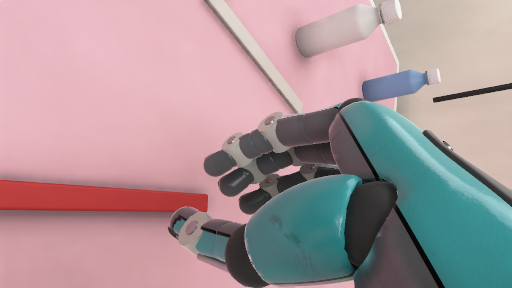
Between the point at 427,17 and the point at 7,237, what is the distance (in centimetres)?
119.1

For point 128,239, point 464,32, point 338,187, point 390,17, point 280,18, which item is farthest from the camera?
point 464,32

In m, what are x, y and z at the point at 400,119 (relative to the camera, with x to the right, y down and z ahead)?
(0.034, -0.006, 0.075)

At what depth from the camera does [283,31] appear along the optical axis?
0.420 metres

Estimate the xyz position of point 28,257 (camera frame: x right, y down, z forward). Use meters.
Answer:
(-0.124, 0.062, 0.176)

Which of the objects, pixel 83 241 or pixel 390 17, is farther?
pixel 390 17

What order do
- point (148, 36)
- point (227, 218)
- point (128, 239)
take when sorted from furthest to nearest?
1. point (227, 218)
2. point (148, 36)
3. point (128, 239)

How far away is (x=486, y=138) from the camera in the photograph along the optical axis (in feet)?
2.338

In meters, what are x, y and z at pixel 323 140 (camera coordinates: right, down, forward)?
(0.020, -0.001, 0.097)

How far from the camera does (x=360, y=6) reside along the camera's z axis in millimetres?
390

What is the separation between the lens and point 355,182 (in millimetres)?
61

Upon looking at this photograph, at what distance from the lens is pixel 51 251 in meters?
0.185

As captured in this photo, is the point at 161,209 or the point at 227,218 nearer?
the point at 161,209

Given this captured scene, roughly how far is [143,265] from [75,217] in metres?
0.060

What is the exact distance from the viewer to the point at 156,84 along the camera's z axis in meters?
0.255

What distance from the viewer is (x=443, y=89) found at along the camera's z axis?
848 millimetres

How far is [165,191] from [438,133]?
753mm

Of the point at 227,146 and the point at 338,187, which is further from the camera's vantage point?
the point at 227,146

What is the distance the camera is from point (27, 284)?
174 millimetres

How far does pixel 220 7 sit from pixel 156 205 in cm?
20.3

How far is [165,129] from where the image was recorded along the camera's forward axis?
0.842 feet

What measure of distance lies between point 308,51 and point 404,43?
740 mm

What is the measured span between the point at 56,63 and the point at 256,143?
0.160 metres
